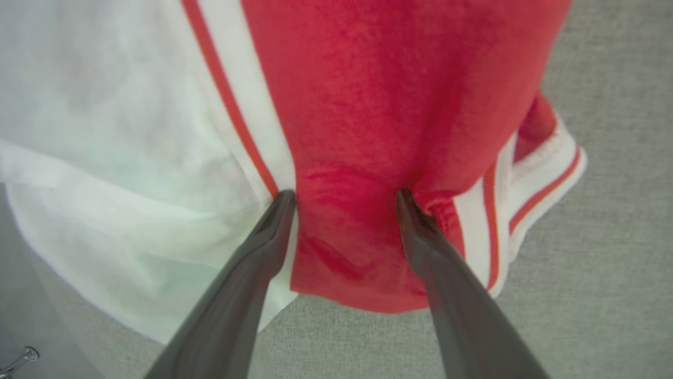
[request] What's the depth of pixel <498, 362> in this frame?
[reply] I'd say 2 in.
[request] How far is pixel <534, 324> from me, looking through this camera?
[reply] About 4 in.
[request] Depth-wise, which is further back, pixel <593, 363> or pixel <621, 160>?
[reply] Pixel <593, 363> is further away.
